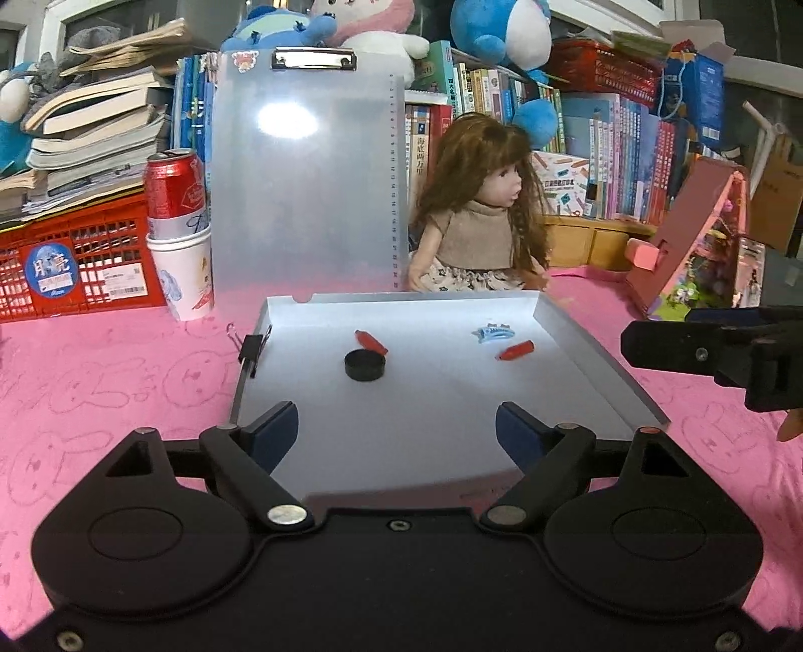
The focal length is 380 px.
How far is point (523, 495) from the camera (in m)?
0.065
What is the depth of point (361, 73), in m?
0.372
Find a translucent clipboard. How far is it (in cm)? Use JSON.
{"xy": [310, 175], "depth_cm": 38.7}
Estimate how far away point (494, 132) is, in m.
0.366
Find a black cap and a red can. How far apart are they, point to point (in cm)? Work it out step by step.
Black cap: pixel (364, 365), depth: about 30.1 cm
Red can: pixel (174, 173), depth: about 29.0 cm
Gap across the image: about 25.4 cm
Depth gap = 30.1 - 29.0 = 1.1 cm
Distance = sqrt(gap across the image^2 + depth gap^2) = sqrt(25.4^2 + 1.1^2) = 25.4 cm
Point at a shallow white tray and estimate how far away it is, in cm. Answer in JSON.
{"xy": [411, 438], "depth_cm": 25.0}
